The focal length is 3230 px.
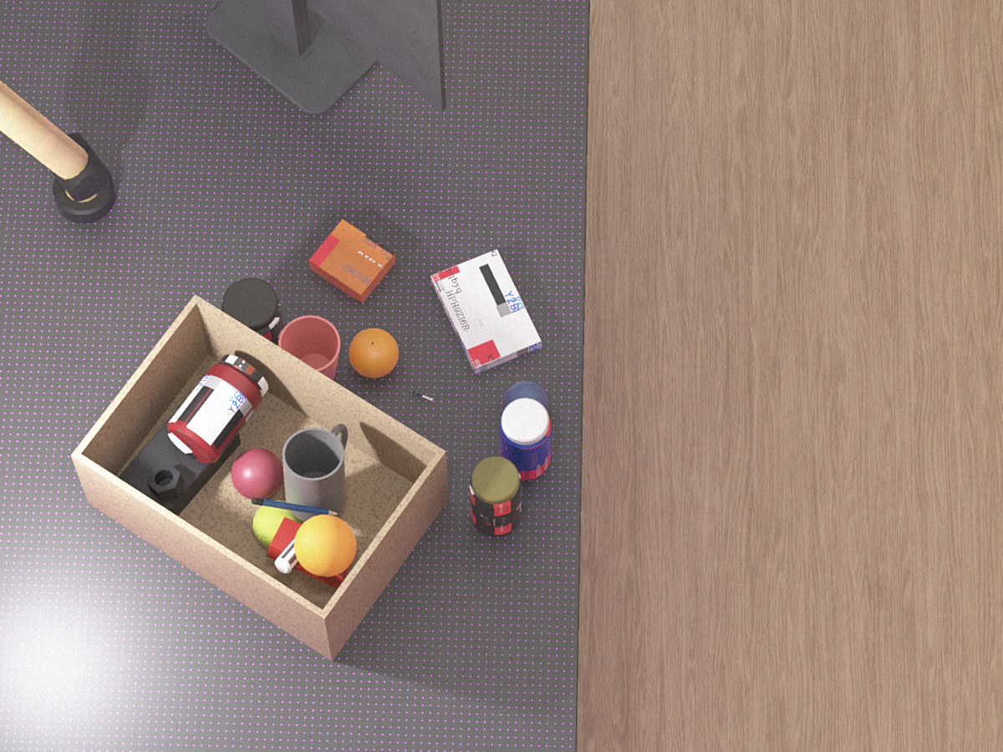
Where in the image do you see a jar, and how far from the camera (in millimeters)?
(217, 409), 4037 millimeters

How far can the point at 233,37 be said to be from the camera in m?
4.36

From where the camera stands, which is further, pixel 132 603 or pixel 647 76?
pixel 647 76

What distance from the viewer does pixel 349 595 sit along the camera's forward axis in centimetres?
392.9

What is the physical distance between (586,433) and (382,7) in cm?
101.8

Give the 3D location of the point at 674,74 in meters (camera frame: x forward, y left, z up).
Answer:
(5.115, -0.274, 0.478)

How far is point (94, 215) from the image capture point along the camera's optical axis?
13.947 feet

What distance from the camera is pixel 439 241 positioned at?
167.59 inches

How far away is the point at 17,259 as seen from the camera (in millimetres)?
4251

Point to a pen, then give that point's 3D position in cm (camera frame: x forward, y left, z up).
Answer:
(292,506), at (397.6, 25.8, -16.1)

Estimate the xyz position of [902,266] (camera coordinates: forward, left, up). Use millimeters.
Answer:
(4985, -619, 170)

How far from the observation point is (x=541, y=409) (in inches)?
158.23

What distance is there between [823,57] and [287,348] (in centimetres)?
134.9

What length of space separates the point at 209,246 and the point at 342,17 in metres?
0.35

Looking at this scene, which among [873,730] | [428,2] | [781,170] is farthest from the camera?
[781,170]

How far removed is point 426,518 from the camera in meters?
4.07

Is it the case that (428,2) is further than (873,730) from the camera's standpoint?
No

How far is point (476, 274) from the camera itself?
13.831ft

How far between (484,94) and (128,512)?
77.0cm
